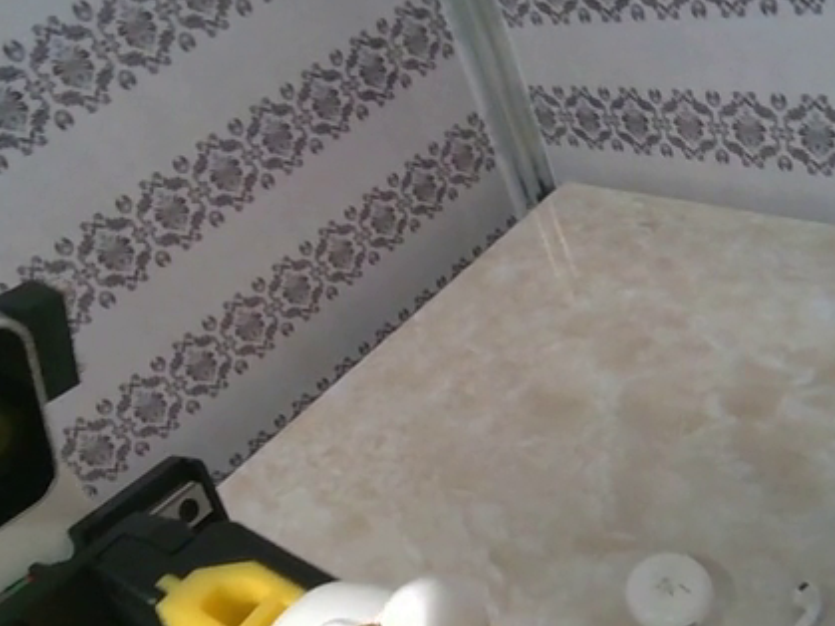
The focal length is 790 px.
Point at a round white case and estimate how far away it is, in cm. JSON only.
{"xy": [668, 593], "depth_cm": 44.4}
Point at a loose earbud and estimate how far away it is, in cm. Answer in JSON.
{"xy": [806, 607], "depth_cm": 42.4}
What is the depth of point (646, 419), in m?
0.569
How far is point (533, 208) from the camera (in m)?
0.852
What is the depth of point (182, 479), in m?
0.193
